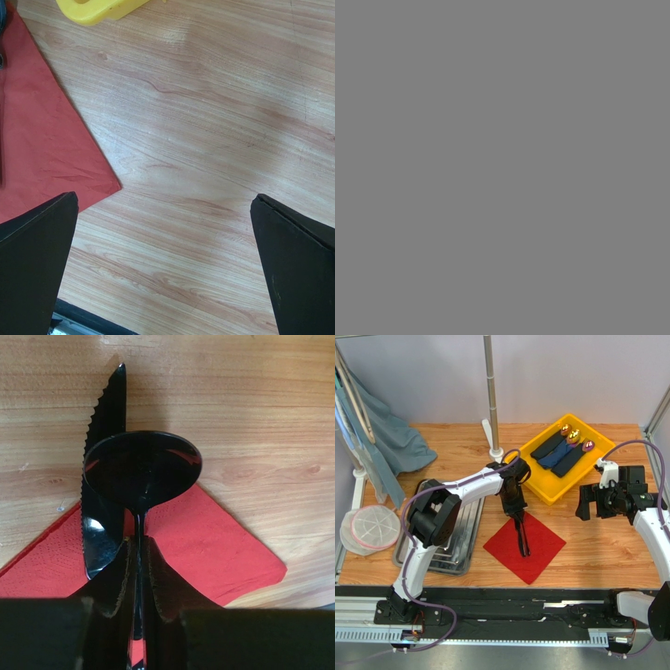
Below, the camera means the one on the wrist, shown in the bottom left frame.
the floppy paper napkin at column 220, row 544 left-right offset = Right: 4.8 cm
Euclidean distance to the slippery-looking spoon at column 143, row 468 from fingertips = 5.4 cm
